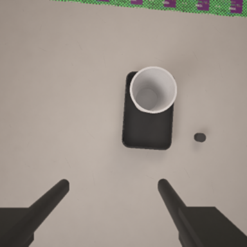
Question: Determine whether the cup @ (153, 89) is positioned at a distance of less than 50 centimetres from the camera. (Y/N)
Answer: Y.

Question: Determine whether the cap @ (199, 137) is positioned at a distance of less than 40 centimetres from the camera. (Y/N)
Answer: Y.

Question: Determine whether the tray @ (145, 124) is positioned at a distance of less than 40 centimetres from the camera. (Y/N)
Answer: Y.

